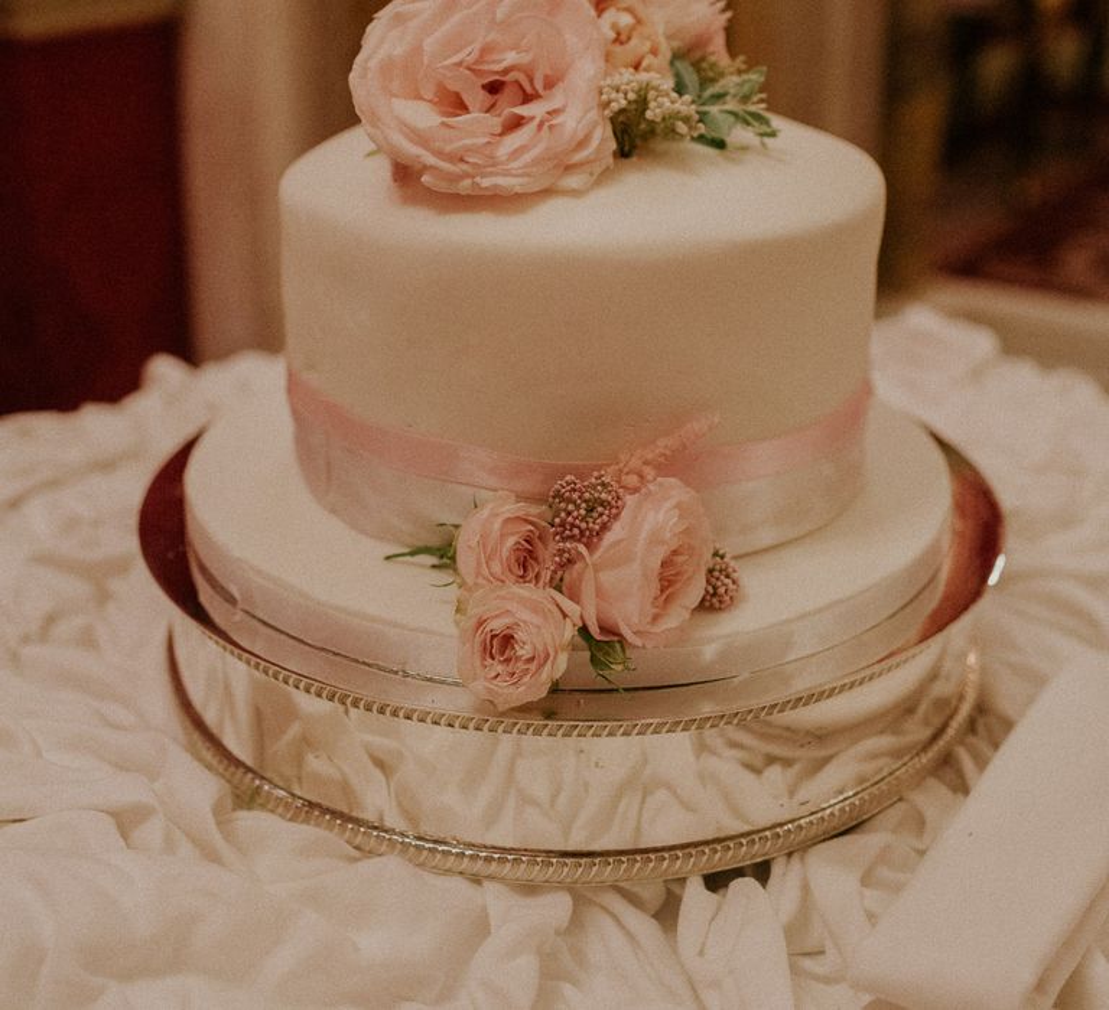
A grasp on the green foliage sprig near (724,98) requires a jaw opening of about 4.0 centimetres.
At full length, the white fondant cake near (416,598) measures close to 30.7 centimetres.
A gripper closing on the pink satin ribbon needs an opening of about 1.7 centimetres.
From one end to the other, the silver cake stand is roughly 32.0 centimetres.
